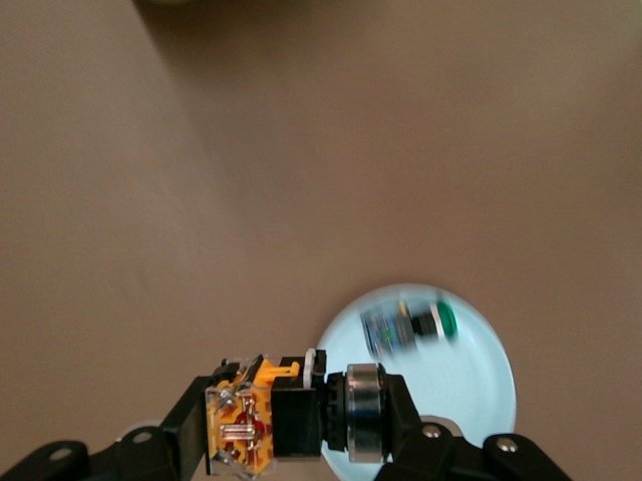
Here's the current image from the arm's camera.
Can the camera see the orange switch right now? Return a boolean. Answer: True
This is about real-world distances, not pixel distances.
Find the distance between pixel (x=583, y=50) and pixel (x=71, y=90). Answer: 53.5 cm.
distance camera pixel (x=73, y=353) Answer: 33.8 cm.
